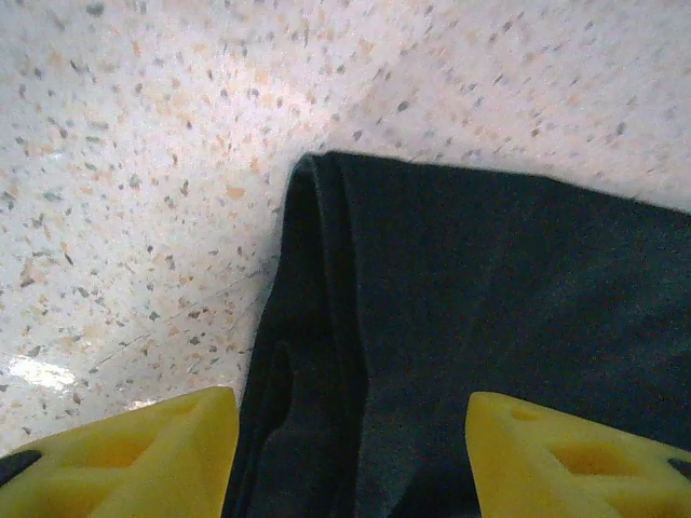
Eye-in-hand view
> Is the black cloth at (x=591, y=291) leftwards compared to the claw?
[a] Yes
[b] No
[b]
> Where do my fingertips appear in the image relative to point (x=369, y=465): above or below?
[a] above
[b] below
[a]
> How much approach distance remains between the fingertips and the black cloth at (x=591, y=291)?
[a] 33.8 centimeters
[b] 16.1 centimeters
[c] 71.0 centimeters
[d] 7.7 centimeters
[d]
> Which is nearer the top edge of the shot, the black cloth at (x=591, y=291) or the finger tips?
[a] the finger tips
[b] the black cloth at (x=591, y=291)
[b]
